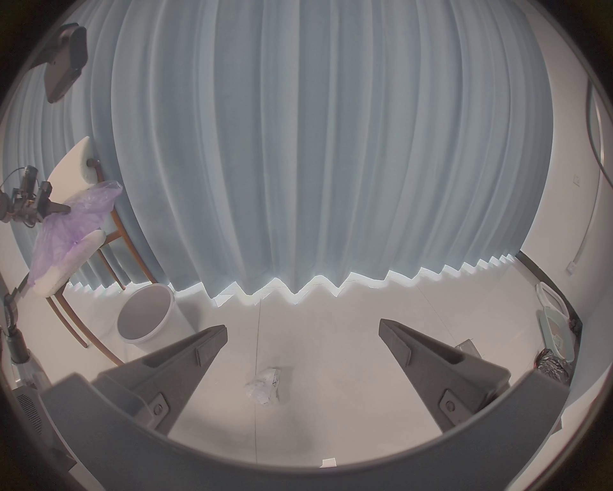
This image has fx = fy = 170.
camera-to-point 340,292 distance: 73.9 cm
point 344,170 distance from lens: 46.5 cm
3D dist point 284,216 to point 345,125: 32.2 cm
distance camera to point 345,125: 38.8 cm
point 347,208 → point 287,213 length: 19.6 cm
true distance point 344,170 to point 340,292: 51.5 cm
